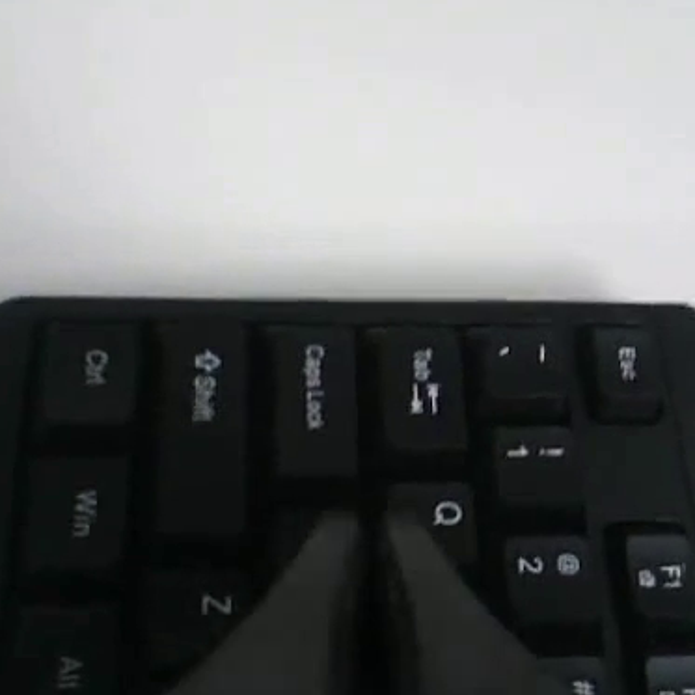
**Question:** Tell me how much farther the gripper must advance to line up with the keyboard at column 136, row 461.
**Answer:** Around 3.7 cm.

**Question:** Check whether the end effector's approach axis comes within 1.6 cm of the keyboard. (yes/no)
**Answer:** No.

